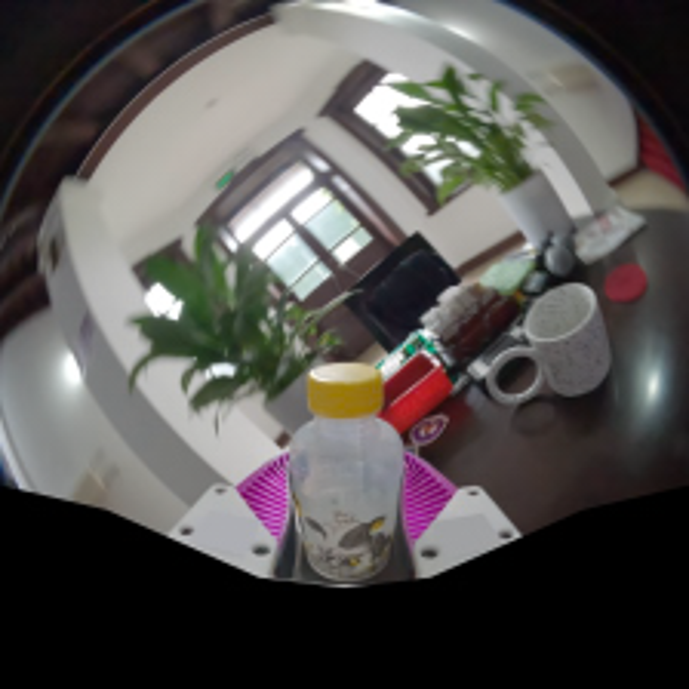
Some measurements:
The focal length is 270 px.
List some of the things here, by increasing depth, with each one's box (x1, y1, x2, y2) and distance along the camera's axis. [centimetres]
round purple sticker: [409, 415, 449, 446]; 35.8 cm
red box: [378, 351, 452, 434]; 37.5 cm
black monitor: [344, 234, 461, 351]; 94.1 cm

